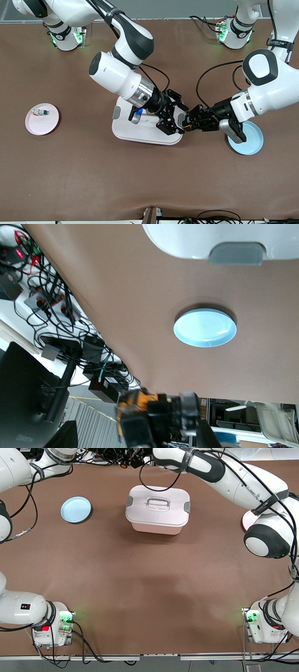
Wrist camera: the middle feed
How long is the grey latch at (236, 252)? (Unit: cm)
6.5 centimeters
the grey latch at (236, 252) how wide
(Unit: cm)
2.7 centimeters
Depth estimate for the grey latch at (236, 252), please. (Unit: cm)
24.2 centimeters
